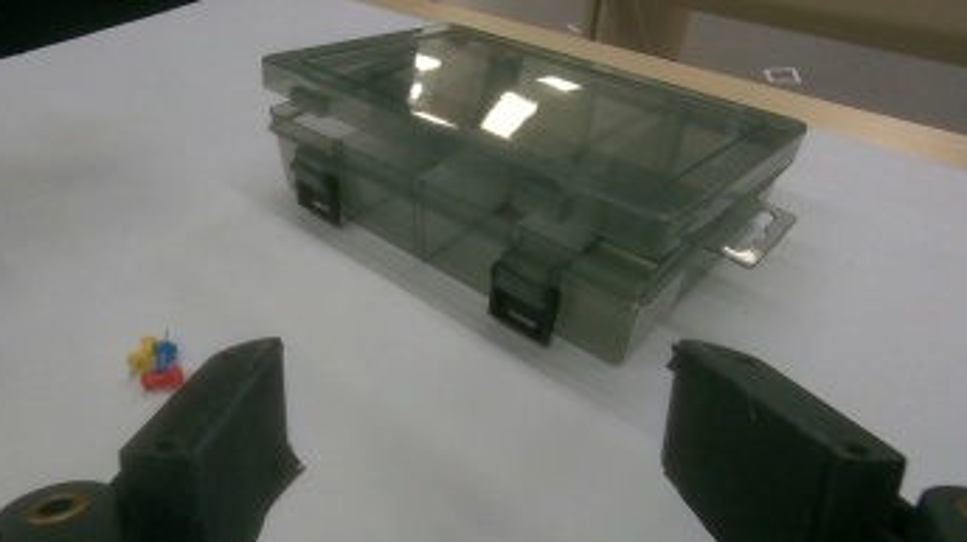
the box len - 21.7 cm
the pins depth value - 22.5 cm
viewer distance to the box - 21.1 cm
